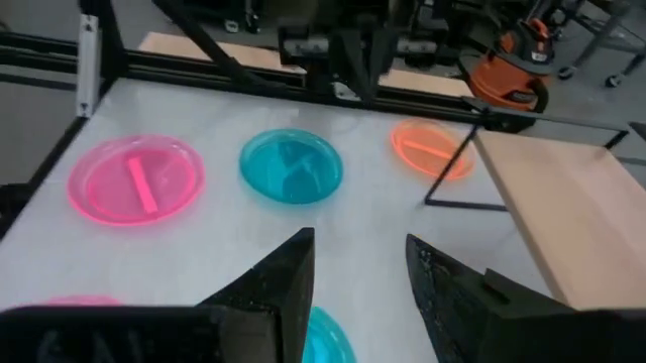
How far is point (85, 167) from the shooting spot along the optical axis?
0.417 metres

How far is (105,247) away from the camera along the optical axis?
0.362 meters

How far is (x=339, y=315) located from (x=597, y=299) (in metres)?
0.233

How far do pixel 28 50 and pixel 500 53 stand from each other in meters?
2.346

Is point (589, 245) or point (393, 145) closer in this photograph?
point (589, 245)

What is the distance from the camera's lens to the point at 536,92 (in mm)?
2049

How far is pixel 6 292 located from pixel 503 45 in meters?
2.548

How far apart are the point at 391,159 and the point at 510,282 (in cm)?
49.3

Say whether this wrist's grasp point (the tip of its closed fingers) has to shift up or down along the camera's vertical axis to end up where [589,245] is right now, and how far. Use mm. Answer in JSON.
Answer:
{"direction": "down", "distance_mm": 39}

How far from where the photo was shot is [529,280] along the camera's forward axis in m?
0.443

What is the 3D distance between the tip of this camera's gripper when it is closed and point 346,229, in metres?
0.335

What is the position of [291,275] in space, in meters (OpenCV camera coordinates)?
(-0.007, 0.020, 0.071)

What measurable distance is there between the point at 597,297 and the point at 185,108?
571mm

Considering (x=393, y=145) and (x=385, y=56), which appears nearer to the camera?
(x=385, y=56)

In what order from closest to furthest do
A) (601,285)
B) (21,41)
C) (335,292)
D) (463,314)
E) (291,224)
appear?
(463,314) → (601,285) → (335,292) → (291,224) → (21,41)

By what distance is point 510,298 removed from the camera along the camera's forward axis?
0.060 metres

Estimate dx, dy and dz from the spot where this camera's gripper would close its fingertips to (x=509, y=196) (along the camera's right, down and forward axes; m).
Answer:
(0.177, -0.005, 0.221)

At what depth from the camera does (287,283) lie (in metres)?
0.068

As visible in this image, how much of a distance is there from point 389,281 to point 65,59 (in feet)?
2.066

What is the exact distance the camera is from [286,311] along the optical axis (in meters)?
0.065

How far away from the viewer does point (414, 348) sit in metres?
0.354

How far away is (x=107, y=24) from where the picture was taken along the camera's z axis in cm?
49.6

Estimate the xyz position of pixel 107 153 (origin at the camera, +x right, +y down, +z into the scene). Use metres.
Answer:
(-0.295, -0.040, 0.441)

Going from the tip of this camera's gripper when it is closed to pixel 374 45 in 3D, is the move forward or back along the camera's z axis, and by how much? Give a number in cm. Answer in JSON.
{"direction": "forward", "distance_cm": 22.1}

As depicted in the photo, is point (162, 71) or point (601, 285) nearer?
point (601, 285)

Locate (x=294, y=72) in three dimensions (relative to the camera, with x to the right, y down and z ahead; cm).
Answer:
(-5.9, -22.1, 64.7)

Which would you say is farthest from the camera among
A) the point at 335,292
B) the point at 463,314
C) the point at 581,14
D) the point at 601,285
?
the point at 581,14
